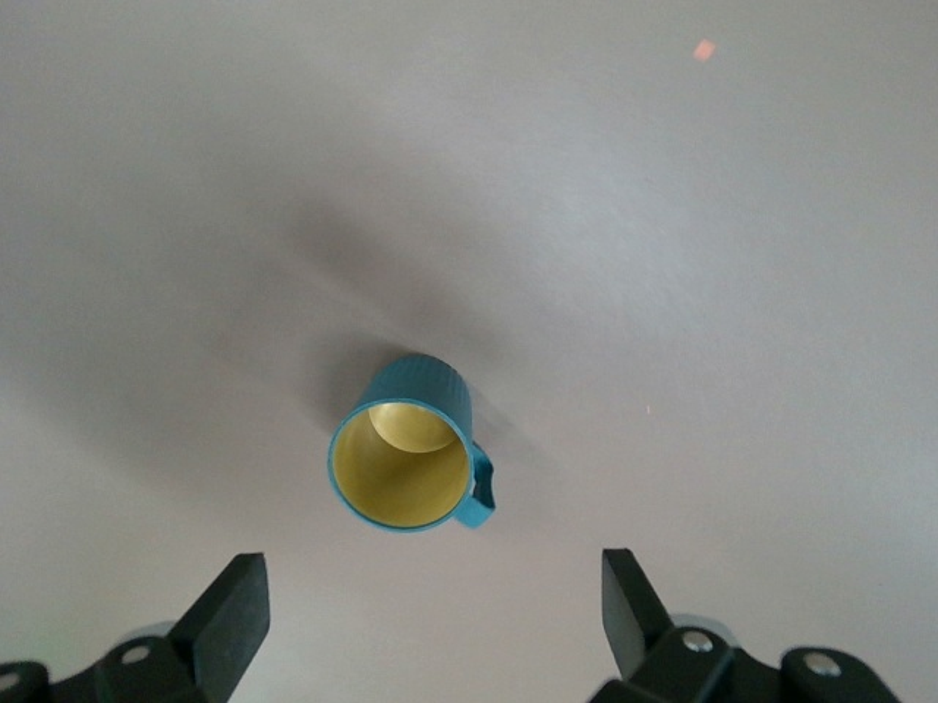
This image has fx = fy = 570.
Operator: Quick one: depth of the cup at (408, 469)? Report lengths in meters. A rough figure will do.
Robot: approx. 0.38 meters
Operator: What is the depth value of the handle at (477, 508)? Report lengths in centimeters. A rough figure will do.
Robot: approx. 33 centimeters
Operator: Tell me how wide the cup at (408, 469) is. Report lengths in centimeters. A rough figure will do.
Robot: approx. 8 centimeters
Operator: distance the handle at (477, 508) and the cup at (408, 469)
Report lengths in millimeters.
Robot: approx. 67 millimeters
